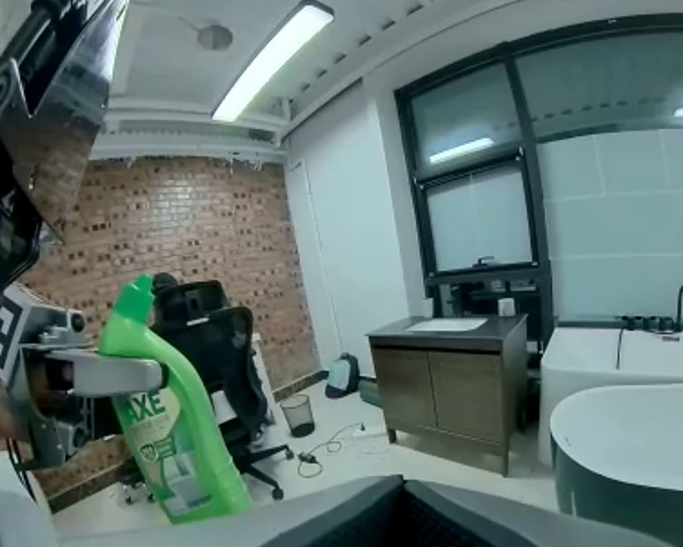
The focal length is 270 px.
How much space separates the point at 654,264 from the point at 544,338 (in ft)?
2.887

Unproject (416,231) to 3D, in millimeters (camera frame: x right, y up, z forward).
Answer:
(585, 347, 2174)

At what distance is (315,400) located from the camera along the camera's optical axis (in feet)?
7.989

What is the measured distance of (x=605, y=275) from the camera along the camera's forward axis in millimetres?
1233

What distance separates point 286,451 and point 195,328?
1.042 metres

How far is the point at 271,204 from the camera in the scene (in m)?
2.927

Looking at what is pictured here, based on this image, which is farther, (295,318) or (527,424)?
(295,318)

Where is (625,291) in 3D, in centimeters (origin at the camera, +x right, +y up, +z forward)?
(169.7, 0.0, 113.4)

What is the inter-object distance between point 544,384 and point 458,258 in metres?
1.223

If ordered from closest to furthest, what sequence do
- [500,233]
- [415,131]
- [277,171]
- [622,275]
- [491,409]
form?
1. [491,409]
2. [622,275]
3. [500,233]
4. [415,131]
5. [277,171]

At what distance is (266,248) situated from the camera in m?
2.819

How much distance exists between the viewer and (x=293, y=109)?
2682 millimetres

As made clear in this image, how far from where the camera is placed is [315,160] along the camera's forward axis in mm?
2665

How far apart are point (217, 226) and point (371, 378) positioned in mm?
1970

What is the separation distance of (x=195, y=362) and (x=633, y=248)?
2440 millimetres

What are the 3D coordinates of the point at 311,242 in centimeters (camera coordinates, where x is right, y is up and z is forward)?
(-29.8, 30.8, 284.9)

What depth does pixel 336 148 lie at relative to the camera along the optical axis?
241.0 cm

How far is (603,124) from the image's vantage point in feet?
3.896

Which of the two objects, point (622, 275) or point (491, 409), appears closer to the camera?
point (491, 409)

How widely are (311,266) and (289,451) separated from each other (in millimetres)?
1783

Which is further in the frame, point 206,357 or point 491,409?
point 206,357

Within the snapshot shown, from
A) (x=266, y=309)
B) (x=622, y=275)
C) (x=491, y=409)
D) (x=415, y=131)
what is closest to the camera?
(x=491, y=409)

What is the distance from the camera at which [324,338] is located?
289.4 cm
